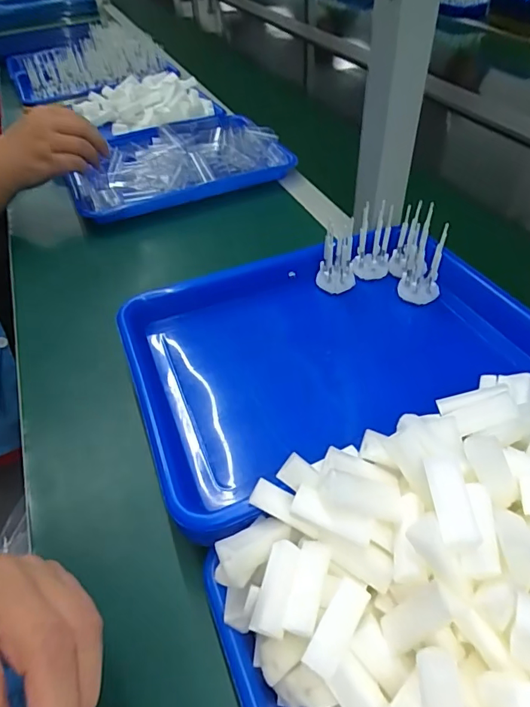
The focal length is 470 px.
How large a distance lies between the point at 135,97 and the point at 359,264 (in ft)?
2.268

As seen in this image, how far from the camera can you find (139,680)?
1.068ft

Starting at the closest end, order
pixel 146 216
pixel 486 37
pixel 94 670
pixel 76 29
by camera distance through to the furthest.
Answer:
pixel 94 670
pixel 146 216
pixel 76 29
pixel 486 37

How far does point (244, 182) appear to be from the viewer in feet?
2.369

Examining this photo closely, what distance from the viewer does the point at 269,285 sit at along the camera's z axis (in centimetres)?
48.0

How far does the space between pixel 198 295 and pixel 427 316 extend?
0.746ft

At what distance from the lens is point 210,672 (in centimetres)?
32.0

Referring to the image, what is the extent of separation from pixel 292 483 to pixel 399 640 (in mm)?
95

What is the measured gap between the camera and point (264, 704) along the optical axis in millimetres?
258

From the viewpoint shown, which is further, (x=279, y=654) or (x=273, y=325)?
(x=273, y=325)

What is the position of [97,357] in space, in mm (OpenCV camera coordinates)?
(-179, 4, 500)

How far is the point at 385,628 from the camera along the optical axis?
9.65 inches

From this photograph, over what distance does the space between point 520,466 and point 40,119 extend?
69.8 cm

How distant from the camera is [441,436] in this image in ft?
0.929

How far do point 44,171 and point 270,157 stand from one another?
349 mm

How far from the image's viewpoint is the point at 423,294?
0.454 meters

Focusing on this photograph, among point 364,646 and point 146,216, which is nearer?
point 364,646

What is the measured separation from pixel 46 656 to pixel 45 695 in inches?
0.47

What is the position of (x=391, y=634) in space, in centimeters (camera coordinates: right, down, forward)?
(6.6, 14.6, 24.2)

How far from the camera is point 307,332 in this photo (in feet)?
1.601

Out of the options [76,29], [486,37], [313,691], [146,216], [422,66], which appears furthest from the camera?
[486,37]

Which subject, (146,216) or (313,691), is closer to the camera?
(313,691)

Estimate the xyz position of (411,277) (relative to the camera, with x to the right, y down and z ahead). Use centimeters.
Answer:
(14.3, -7.4, 45.7)
